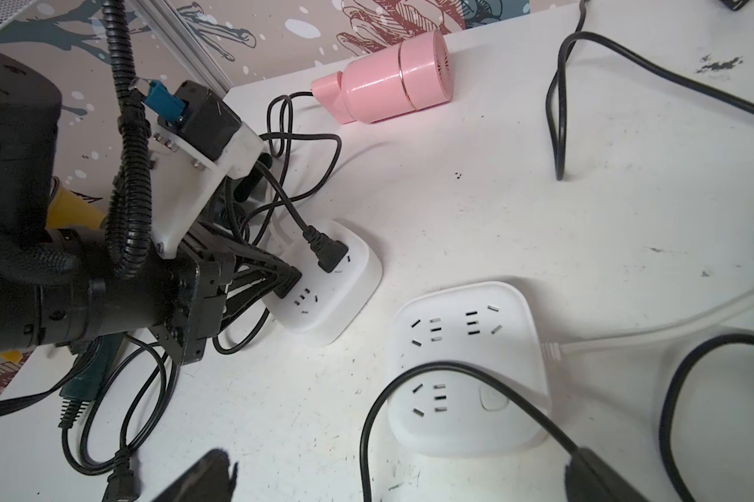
### A puck slides from the black plug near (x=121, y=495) horizontally toward the left border of the image. Will it go over the image's central vertical line?
(A) no (B) yes
(A) no

### If you convert top-origin pixel y to y-up coordinates using y' = height - y, which has the smaller y', the black plug or the white power strip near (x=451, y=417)?
(A) the white power strip (B) the black plug
(B) the black plug

### In a mirror-image copy of this photo, is the black plug to the left or right of the white power strip?
(A) right (B) left
(A) right

### To make 'the black plug is ___ the camera than the white power strip' false, which would you put in the blank, farther from or closer to?
(A) closer to (B) farther from
(A) closer to

